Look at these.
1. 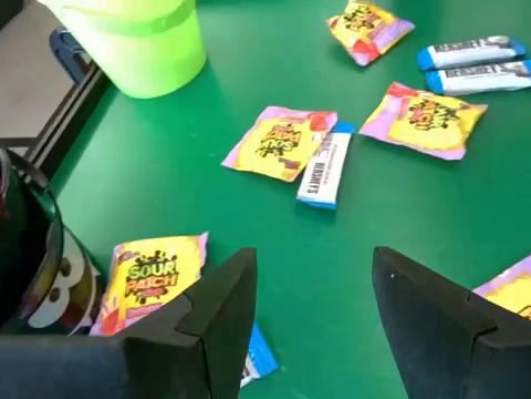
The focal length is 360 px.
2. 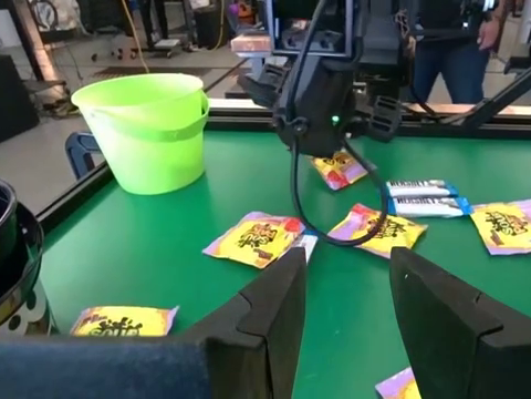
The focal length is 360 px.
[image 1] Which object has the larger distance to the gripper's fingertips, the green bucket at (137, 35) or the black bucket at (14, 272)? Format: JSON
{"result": "green bucket"}

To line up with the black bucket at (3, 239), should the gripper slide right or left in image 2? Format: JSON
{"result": "left"}

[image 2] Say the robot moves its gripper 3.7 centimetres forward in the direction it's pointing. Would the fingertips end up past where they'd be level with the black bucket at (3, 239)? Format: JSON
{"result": false}

